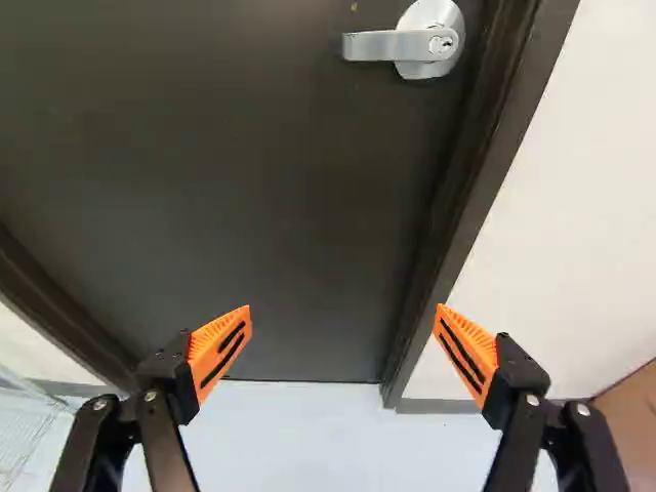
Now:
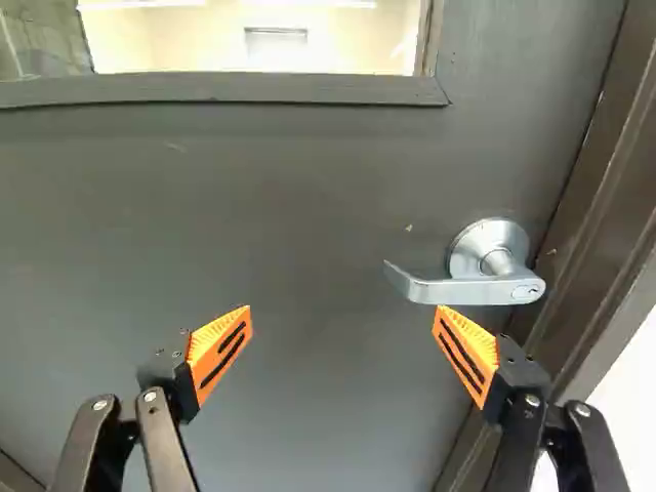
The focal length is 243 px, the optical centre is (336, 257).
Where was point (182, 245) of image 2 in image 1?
[165, 16]
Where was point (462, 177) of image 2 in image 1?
out of view
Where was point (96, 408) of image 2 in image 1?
on the gripper
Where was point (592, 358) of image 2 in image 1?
[511, 116]
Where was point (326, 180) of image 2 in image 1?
out of view
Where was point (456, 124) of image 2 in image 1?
out of view
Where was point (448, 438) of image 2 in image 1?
[406, 259]
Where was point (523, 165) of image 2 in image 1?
out of view
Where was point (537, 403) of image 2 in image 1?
on the gripper
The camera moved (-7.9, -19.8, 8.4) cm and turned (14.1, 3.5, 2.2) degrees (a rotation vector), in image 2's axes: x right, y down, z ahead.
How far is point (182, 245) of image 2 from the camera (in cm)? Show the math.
In image 1: (165, 16)
Lens distortion: too large to triangulate
Estimated depth ~ 25.4 cm
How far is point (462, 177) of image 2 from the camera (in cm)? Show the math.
In image 1: out of view, so can't triangulate
Estimated depth ~ 23.7 cm
